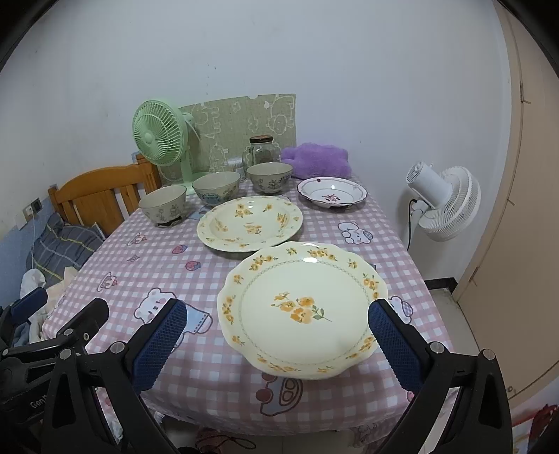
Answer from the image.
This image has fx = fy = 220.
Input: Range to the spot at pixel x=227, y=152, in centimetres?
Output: Around 74.5 cm
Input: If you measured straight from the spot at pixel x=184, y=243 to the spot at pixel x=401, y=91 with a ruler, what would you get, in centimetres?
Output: Around 84.1 cm
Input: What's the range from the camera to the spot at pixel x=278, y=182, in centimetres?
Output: Around 54.6 cm
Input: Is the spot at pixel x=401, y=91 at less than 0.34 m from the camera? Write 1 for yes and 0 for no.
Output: 0
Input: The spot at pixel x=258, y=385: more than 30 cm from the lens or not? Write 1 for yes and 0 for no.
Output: 0
